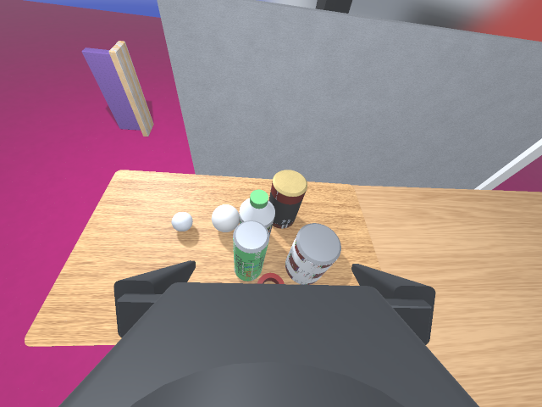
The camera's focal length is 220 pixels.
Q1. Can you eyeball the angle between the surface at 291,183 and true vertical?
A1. 90°

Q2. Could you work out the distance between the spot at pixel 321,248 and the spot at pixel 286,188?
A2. 5 inches

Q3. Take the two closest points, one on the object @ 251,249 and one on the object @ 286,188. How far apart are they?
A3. 3 inches

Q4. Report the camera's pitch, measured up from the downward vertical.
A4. 37°

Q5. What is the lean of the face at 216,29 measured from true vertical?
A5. 0°

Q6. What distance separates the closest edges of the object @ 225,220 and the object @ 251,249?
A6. 2 inches

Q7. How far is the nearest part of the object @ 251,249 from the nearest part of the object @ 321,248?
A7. 2 inches

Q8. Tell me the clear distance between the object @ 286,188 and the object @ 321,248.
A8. 2 inches

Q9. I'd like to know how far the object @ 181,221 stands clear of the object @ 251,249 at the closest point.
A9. 4 inches

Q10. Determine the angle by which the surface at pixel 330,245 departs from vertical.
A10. 90°

